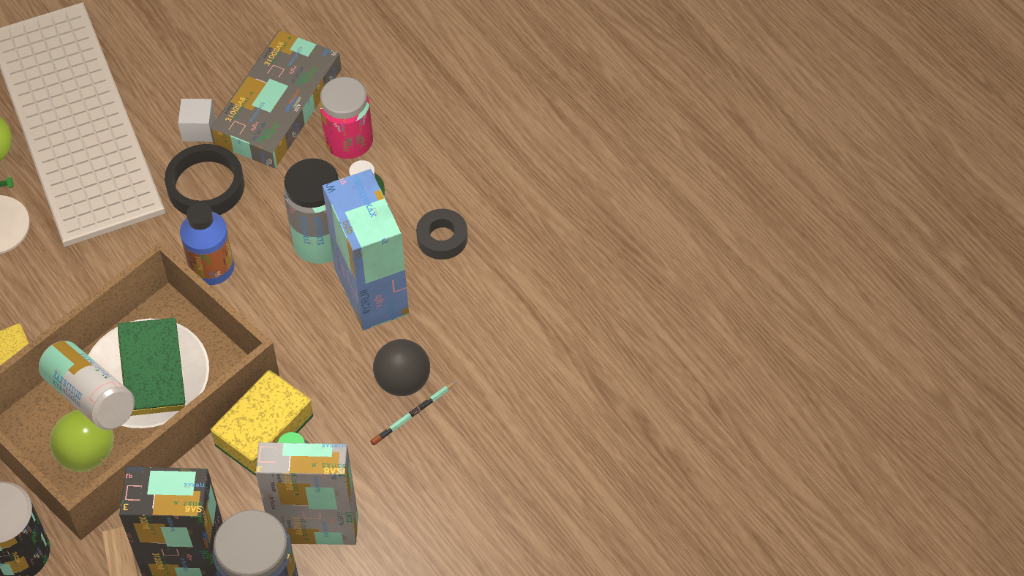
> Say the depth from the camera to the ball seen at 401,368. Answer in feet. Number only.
7.8
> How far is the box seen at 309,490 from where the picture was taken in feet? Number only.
7.3
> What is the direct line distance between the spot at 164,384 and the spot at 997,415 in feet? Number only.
3.2
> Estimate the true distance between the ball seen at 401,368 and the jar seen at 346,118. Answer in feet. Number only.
1.1
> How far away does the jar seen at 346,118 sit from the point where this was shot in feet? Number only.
8.3
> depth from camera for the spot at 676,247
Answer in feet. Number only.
8.3
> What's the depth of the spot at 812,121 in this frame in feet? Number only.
8.7
